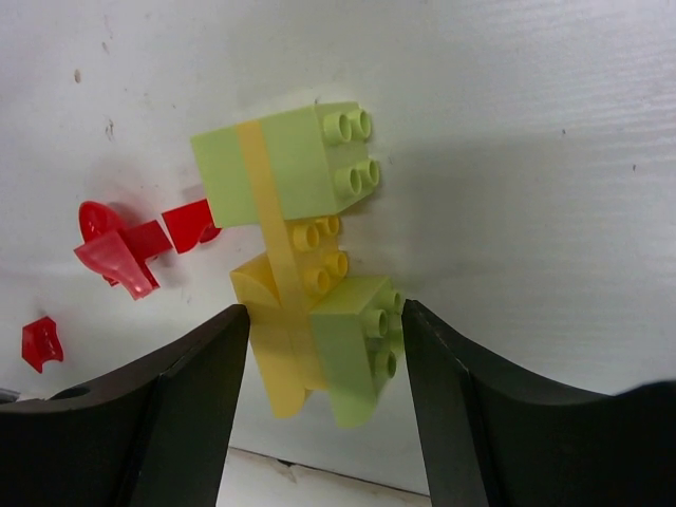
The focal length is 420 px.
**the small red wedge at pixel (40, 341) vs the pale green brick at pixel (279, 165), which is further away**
The small red wedge.

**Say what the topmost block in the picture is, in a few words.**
A light green toy brick

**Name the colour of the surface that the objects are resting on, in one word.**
White

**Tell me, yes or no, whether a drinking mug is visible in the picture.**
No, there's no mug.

